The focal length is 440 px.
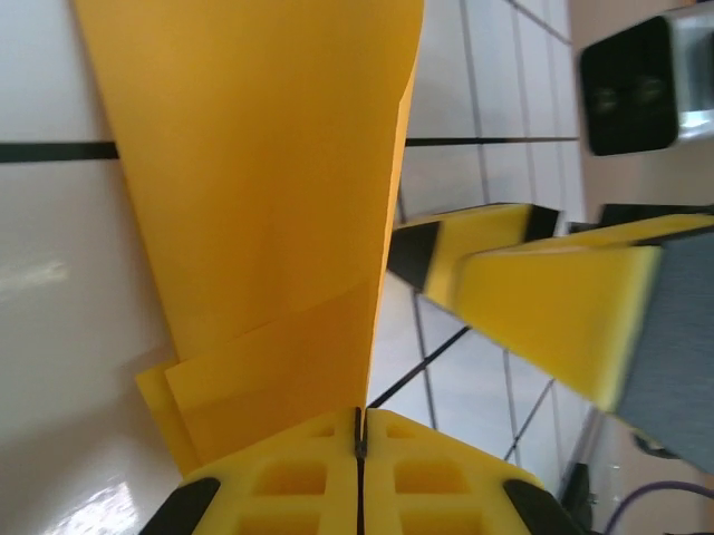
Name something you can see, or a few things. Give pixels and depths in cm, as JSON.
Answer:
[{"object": "paper plane", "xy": [257, 201], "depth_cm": 11.2}]

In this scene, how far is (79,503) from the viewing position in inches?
3.56

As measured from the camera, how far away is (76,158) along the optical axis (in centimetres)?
9.2

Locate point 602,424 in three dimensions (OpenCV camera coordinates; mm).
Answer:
(315, 196, 556)

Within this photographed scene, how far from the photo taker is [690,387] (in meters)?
0.091

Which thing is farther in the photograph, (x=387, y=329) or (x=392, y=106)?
(x=387, y=329)

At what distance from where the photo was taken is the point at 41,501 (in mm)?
85

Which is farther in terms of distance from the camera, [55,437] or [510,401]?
[510,401]

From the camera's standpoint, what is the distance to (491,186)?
10.89 inches

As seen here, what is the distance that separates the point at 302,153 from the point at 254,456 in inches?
2.93

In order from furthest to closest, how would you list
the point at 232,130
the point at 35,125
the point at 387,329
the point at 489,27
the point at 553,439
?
1. the point at 553,439
2. the point at 489,27
3. the point at 387,329
4. the point at 232,130
5. the point at 35,125

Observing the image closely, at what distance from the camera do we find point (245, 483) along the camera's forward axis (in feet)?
0.204

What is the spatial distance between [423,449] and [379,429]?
10 millimetres

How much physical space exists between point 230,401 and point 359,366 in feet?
0.106

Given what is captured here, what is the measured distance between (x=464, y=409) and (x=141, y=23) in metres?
0.219

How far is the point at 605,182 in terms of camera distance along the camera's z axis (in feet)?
1.816

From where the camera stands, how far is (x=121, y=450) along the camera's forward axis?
9.7 centimetres

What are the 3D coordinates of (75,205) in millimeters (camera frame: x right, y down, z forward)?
(-59, -14, 92)
